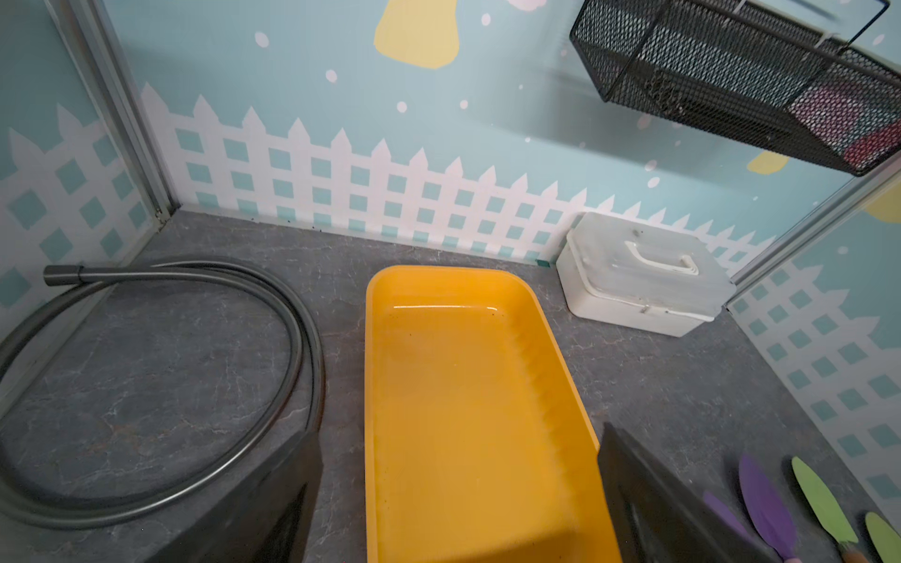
Input: Q: in the gripper's frame, how should the end effector translate to align with the coiled hose located at x=98, y=513?
a. 289 mm left; 189 mm down
b. 289 mm right; 189 mm up
c. 289 mm right; 189 mm down
d. 289 mm left; 189 mm up
Output: a
Input: Depth reading at the coiled hose located at x=98, y=513?
a. 123 mm
b. 368 mm
c. 255 mm
d. 177 mm
Output: c
